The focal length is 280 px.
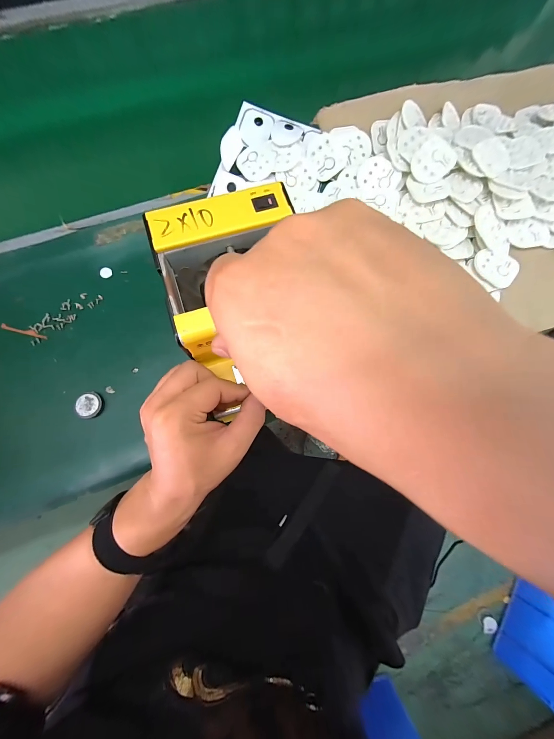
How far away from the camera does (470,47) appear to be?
85.4 cm

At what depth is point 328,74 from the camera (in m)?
0.718

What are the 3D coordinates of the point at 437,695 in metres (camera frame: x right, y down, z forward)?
(0.531, 1.076, 0.917)

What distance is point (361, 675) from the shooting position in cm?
39.4

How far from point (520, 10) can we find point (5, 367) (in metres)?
1.549

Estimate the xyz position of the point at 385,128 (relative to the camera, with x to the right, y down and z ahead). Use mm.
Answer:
(158, -352, 407)

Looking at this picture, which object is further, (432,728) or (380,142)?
(432,728)

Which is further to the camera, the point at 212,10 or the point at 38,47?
the point at 212,10

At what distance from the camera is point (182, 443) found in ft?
0.701

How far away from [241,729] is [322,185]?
0.572 m

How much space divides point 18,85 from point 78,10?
172mm

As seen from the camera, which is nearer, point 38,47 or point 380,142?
point 380,142

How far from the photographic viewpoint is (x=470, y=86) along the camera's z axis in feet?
1.400

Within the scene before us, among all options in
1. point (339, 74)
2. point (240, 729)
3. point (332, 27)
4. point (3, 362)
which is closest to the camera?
point (240, 729)

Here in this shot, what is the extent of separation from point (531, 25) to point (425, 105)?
954 mm

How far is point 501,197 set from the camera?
378 mm

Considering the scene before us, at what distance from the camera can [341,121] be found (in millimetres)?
416

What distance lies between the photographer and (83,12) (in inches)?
19.18

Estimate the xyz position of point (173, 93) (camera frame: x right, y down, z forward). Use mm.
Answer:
(-220, -585, 589)

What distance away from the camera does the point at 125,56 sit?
1.702ft

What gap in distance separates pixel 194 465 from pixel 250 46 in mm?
894

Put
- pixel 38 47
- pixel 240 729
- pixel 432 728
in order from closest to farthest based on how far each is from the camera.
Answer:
pixel 240 729
pixel 38 47
pixel 432 728

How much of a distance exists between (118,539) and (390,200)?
493mm
